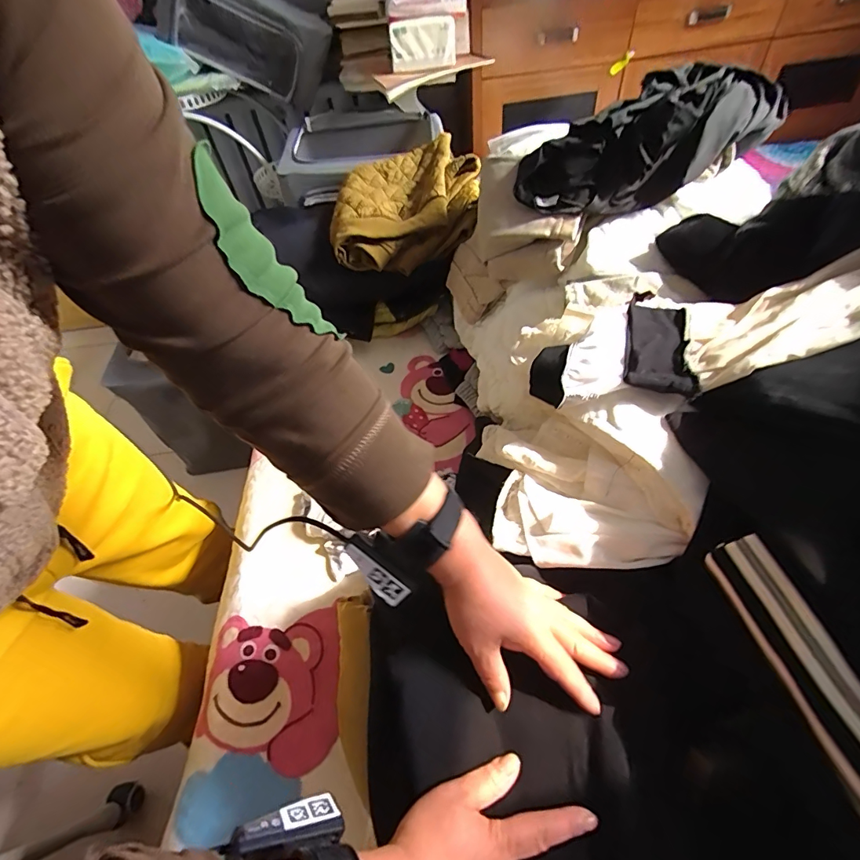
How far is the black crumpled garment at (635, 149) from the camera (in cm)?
59.1
